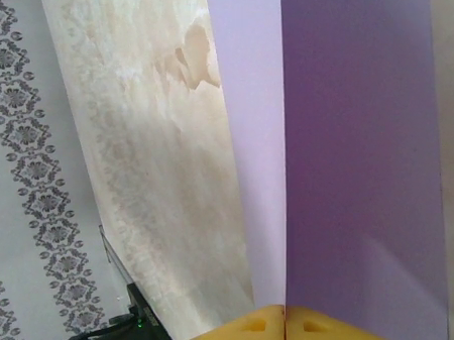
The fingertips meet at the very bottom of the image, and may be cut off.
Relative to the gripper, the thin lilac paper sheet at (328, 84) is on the right.
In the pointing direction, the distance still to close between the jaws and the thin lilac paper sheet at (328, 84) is 0.8 in.
